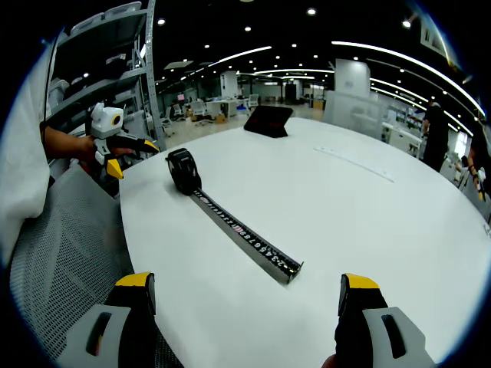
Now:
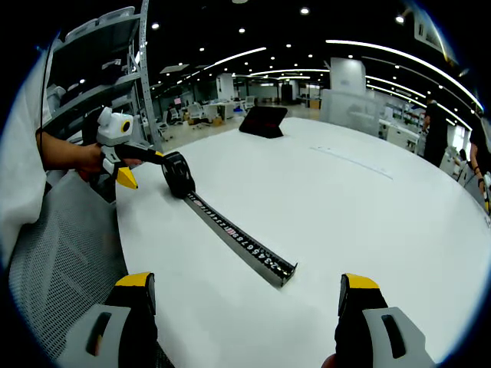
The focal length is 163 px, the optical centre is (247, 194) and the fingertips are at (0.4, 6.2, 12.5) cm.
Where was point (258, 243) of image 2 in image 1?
[265, 241]
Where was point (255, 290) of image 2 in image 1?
[259, 288]
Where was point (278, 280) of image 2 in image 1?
[285, 278]
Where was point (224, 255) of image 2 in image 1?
[230, 253]
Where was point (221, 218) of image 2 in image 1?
[228, 216]
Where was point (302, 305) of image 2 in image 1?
[306, 302]
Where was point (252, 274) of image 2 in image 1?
[258, 272]
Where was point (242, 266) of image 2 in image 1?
[248, 264]
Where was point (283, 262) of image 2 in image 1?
[290, 260]
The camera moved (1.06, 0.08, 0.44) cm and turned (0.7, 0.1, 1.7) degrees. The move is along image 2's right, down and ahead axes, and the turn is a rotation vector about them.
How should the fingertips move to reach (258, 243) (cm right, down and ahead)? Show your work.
In image 1: (265, 241)
Lens distortion: small
Without the rotation = (265, 241) rotated by (-0.7, -0.1, -1.7) degrees = (266, 243)
Parallax in x = 266 - 258 = 8 px, too small to triangulate
Depth ≈ 19.8 cm
Right of the camera ≈ 1.4 cm
Down from the camera ≈ 6.1 cm
Offset = (right, down, depth) - fingertips = (1.4, 6.1, 19.8) - (0.4, 6.2, 12.5) = (1.0, -0.1, 7.3) cm
Would closing now pinch that exact spot? no
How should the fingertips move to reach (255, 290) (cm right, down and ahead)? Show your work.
In image 1: (259, 288)
Lens distortion: too large to triangulate
Depth ≈ 15.9 cm
Right of the camera ≈ 0.9 cm
Down from the camera ≈ 10.6 cm
Offset = (right, down, depth) - fingertips = (0.9, 10.6, 15.9) - (0.4, 6.2, 12.5) = (0.5, 4.4, 3.4) cm
Would closing now pinch that exact spot? no
